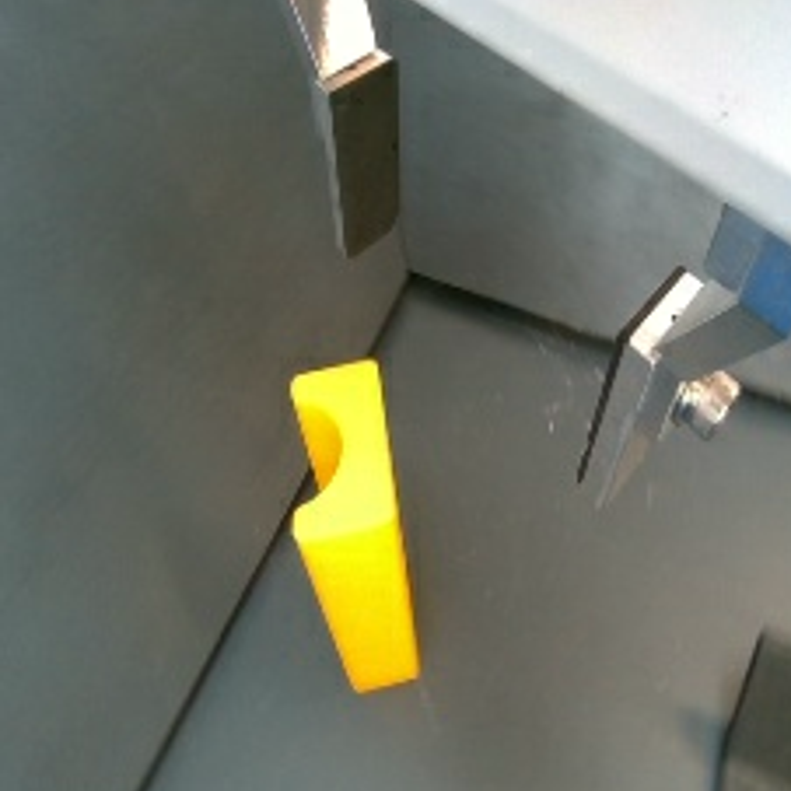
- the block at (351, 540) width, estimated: 2.8 cm
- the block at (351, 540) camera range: 15.7 cm
